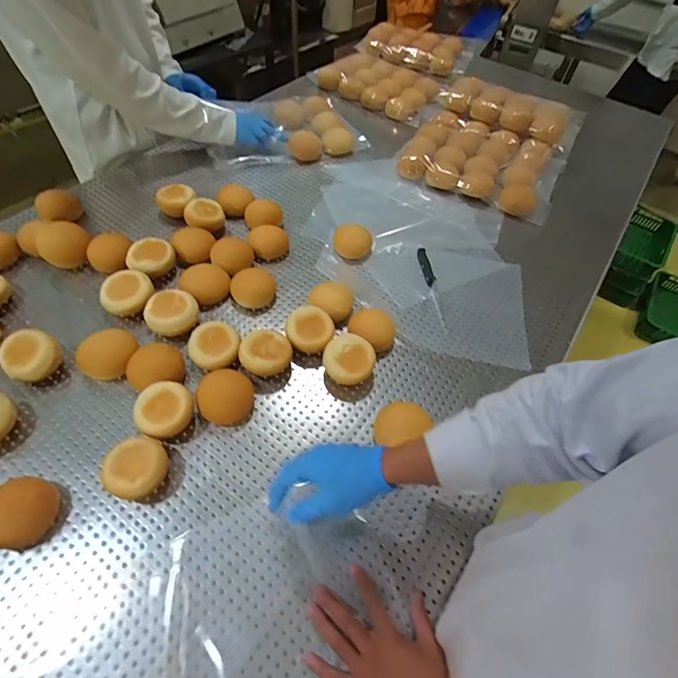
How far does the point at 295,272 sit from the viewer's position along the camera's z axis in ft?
2.574

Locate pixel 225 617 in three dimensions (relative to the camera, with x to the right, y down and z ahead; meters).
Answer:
(-0.133, 0.326, 0.457)

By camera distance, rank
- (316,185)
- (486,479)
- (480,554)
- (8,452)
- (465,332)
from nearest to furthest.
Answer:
1. (486,479)
2. (480,554)
3. (8,452)
4. (465,332)
5. (316,185)

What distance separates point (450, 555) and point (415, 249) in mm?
575

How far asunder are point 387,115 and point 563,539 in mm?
1228

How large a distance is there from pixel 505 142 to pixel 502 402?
0.895 meters

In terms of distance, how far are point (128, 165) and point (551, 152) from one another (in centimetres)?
105.5

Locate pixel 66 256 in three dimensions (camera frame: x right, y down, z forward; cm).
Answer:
(-50.6, -15.4, 72.4)

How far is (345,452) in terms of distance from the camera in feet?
1.466

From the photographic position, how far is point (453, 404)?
627mm

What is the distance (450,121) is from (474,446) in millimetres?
1019

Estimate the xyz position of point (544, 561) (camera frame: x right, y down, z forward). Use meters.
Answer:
(0.166, 0.180, 0.316)

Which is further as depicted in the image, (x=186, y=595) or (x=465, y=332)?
(x=465, y=332)

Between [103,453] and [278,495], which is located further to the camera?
[103,453]

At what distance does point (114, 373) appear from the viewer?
0.619 metres

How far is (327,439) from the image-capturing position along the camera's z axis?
0.583 m

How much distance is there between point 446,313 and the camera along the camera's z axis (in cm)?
73.5

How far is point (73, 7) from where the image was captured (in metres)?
0.716

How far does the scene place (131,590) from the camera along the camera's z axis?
0.473 m

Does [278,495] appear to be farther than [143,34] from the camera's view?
No

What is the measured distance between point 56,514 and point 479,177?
1.037m

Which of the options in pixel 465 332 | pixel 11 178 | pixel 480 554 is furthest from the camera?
pixel 11 178

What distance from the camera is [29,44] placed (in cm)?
76.8
